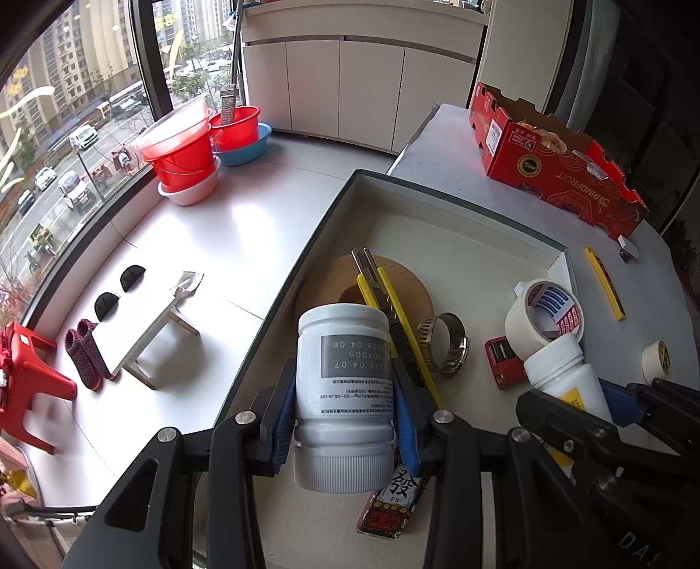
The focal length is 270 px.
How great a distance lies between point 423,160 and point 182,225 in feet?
3.487

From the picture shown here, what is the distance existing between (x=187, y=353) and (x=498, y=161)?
2.840ft

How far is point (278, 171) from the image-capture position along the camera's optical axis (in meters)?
1.161

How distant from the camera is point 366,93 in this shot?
941mm

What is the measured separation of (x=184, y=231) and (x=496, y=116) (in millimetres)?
1122

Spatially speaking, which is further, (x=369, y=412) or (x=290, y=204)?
(x=290, y=204)

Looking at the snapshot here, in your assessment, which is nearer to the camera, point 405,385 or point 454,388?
point 405,385

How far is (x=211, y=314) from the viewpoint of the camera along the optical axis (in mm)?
776

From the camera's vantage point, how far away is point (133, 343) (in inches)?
20.20

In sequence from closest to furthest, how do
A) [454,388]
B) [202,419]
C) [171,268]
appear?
[454,388], [202,419], [171,268]

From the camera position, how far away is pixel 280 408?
8.2 centimetres

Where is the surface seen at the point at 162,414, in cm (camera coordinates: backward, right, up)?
(-60.1, -52.7, -33.6)

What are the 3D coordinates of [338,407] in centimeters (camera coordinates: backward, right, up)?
(-8.5, -0.2, -3.6)

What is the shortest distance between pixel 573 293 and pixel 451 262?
4.40 inches

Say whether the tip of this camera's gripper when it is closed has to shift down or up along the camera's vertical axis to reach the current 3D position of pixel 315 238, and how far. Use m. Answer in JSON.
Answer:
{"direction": "up", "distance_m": 0.073}

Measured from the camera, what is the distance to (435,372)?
14.4 cm

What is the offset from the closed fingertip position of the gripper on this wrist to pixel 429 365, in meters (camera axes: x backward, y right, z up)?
(-0.007, 0.047, -0.001)

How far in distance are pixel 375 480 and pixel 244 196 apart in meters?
1.195

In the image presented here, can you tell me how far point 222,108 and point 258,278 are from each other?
0.956 meters

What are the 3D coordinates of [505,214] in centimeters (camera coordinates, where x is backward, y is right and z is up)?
(-24.8, 17.9, 9.3)

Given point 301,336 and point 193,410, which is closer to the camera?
point 301,336

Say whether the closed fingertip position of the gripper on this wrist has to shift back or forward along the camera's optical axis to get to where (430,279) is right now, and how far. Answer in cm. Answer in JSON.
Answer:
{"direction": "forward", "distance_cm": 6.2}

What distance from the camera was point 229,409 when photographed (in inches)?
4.46

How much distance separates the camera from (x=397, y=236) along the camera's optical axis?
21.3 centimetres

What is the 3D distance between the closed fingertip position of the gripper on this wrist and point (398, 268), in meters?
0.078

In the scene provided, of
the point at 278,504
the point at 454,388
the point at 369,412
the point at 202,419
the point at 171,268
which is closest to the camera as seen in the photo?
the point at 369,412

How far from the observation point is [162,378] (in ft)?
2.151
